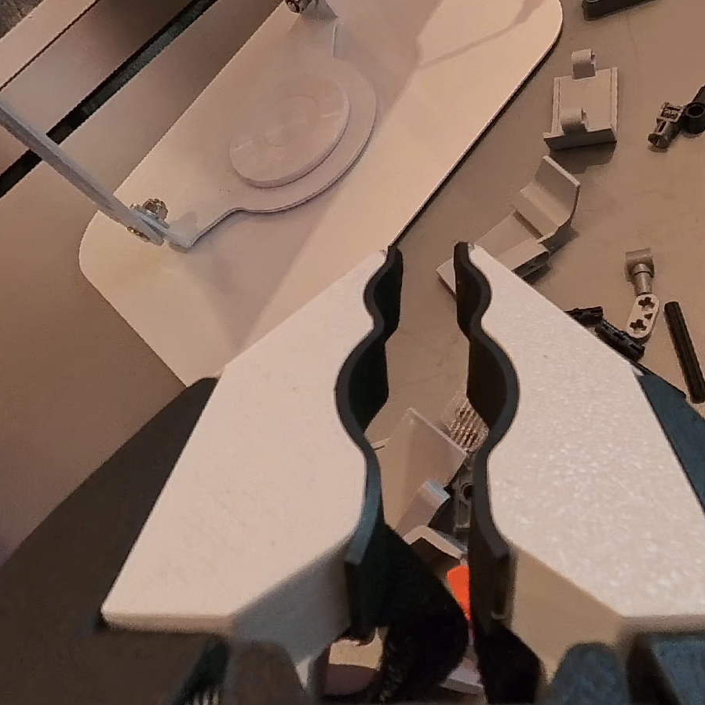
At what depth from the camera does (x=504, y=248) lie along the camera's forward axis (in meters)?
0.220

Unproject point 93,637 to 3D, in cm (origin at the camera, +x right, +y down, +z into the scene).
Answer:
(-2.4, 2.7, 6.7)

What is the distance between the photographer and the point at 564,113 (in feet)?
0.671

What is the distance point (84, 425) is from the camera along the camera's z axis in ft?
0.965

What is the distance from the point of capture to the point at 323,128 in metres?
0.277

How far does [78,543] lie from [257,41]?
12.81 inches

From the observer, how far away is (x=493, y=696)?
16.2 centimetres

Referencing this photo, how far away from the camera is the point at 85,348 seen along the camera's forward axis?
1.029 feet

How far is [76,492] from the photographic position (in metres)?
0.082

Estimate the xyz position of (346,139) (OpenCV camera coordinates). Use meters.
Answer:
(0.000, -0.094, 0.273)

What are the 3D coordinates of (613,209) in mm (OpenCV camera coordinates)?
(92, -51, 207)

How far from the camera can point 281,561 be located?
0.233 ft

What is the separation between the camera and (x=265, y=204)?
28.1cm
